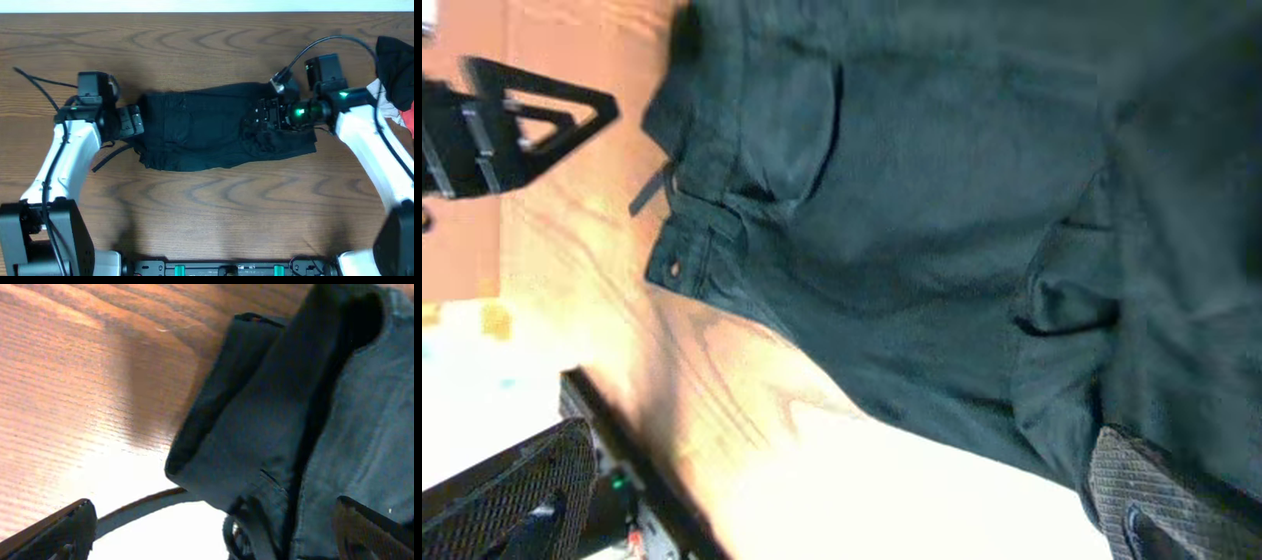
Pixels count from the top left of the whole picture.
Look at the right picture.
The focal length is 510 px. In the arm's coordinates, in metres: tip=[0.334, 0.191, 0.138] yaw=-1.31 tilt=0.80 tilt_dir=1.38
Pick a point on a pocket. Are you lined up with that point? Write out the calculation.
Pocket: at (763, 140)
Where the gripper would land if it went straight down: (1066, 350)
Error right in the picture ≈ -0.191 m
Error up in the picture ≈ 0.094 m
Picture right, in the arm's axes = (cos(yaw), sin(yaw)) = (cos(-1.31), sin(-1.31)) = (0.258, -0.966)
Picture up, in the arm's axes = (-sin(yaw), cos(yaw)) = (0.966, 0.258)
Move = error right * picture right + error up * picture up = -0.191 * (0.258, -0.966) + 0.094 * (0.966, 0.258) = (0.042, 0.209) m
Goal = tip + move = (0.334, 0.191) + (0.042, 0.209) = (0.376, 0.400) m
Distance to move = sqrt(0.042^2 + 0.209^2) = 0.213 m
Lined up (within 0.02 m)? 0.213 >= 0.02, so no
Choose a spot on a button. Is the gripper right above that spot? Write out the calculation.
Button: at (673, 267)
Where the gripper would land if it went straight down: (1066, 350)
Error right in the picture ≈ -0.256 m
Error up in the picture ≈ 0.014 m
Picture right, in the arm's axes = (cos(yaw), sin(yaw)) = (cos(-1.31), sin(-1.31)) = (0.258, -0.966)
Picture up, in the arm's axes = (-sin(yaw), cos(yaw)) = (0.966, 0.258)
Move = error right * picture right + error up * picture up = -0.256 * (0.258, -0.966) + 0.014 * (0.966, 0.258) = (-0.053, 0.251) m
Goal = tip + move = (0.334, 0.191) + (-0.053, 0.251) = (0.281, 0.442) m
Distance to move = sqrt((-0.053)^2 + 0.251^2) = 0.257 m
Lined up (within 0.02 m)? 0.257 >= 0.02, so no
